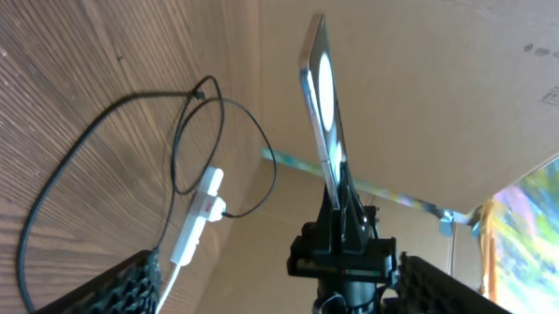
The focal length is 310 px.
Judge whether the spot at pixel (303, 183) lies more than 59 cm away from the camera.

Yes

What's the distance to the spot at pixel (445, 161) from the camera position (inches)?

About 34.4 in from the camera.

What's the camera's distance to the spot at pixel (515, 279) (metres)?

The depth is 1.016 m.

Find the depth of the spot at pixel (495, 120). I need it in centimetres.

It's 69.5 cm away.

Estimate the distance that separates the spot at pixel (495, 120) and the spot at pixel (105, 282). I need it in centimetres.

Just about 83.4 cm.

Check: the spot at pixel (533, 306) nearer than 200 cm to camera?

Yes

